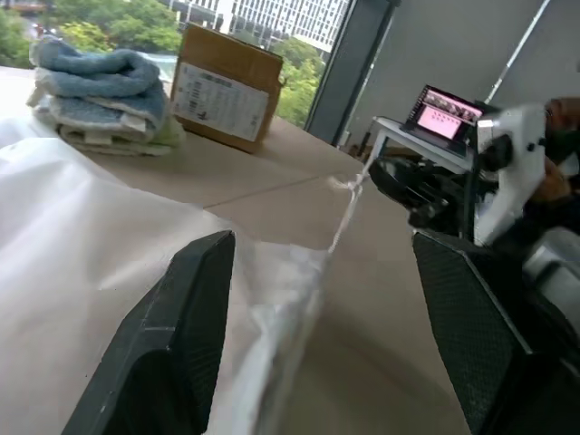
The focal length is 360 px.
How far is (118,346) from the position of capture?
59 millimetres

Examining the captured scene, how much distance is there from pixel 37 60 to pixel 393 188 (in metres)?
0.371

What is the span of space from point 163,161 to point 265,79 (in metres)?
0.193

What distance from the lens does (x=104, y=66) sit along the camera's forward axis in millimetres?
369

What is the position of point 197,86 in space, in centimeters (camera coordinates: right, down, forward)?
(-13.1, -18.9, 50.4)

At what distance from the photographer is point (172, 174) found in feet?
1.292

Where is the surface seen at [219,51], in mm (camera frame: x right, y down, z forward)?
(-95, -230, 484)

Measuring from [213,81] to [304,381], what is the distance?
434 mm

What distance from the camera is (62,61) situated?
0.355 metres

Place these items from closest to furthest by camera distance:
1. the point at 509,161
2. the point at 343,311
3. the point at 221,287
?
the point at 221,287
the point at 509,161
the point at 343,311

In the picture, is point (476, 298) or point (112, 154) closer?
point (476, 298)

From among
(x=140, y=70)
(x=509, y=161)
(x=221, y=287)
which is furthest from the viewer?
(x=140, y=70)

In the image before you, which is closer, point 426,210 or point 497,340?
point 497,340

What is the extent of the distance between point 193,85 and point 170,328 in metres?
0.503

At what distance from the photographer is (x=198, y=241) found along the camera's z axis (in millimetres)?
90

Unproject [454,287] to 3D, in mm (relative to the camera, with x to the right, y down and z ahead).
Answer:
(36, 15, 76)

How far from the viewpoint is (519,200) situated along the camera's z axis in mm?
193

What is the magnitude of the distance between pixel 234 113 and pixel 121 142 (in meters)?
0.181

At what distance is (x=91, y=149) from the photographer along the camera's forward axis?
0.372 meters

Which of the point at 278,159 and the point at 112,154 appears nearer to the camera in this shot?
the point at 112,154

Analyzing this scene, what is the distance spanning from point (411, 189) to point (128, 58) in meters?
0.325

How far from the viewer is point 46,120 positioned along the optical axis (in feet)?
1.152

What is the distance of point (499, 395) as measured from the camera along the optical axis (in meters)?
0.061
